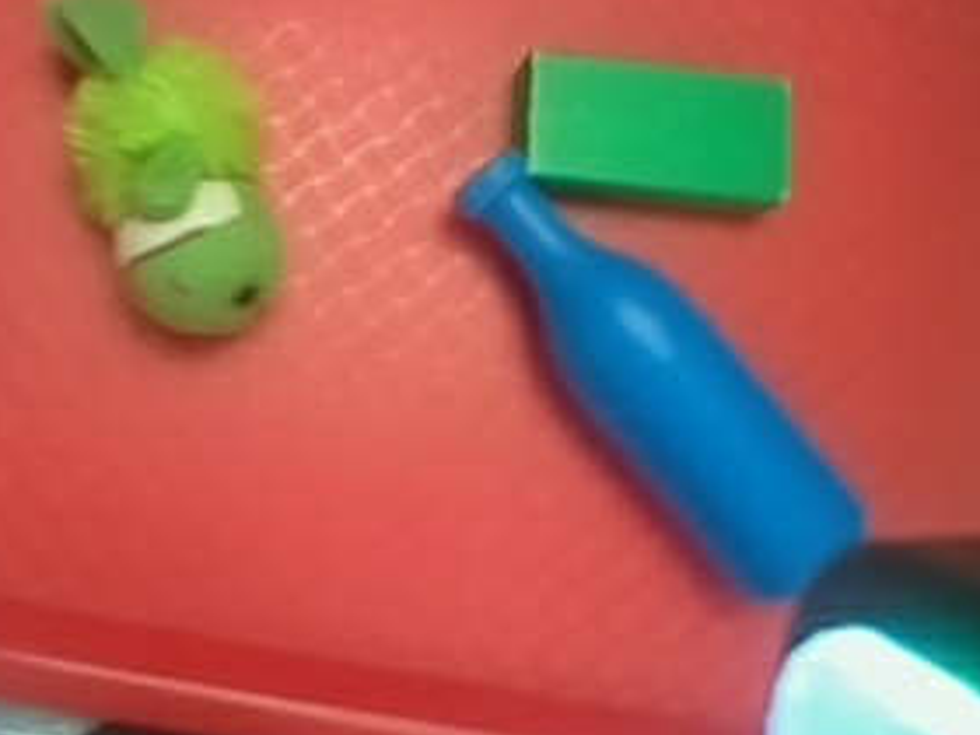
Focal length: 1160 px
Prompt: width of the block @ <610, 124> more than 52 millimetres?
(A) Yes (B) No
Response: B

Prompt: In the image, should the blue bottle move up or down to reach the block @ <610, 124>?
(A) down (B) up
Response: B

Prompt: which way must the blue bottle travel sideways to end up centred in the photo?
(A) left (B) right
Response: A

